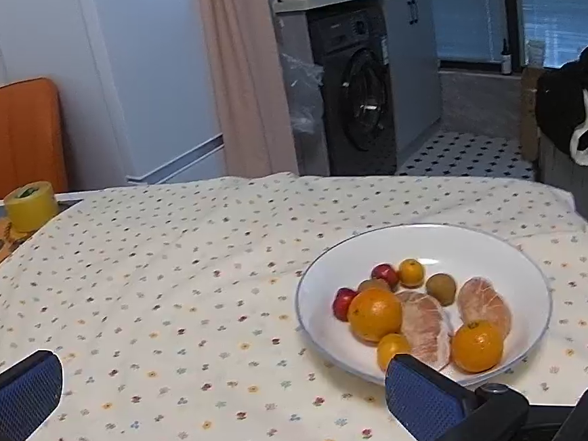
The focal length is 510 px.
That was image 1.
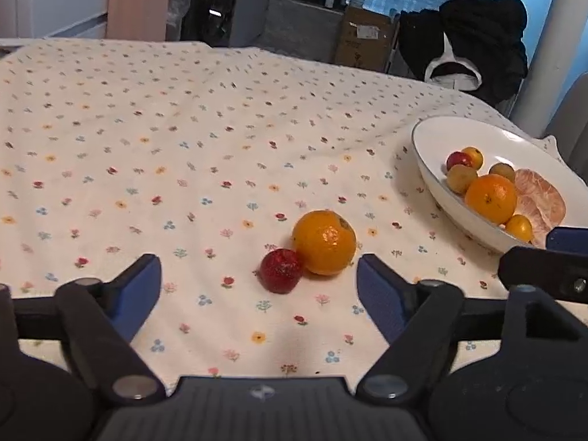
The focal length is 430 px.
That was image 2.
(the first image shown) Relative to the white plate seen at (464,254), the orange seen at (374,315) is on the left in the image.
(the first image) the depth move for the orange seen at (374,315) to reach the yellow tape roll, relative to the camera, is farther
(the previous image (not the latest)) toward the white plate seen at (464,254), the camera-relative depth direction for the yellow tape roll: closer
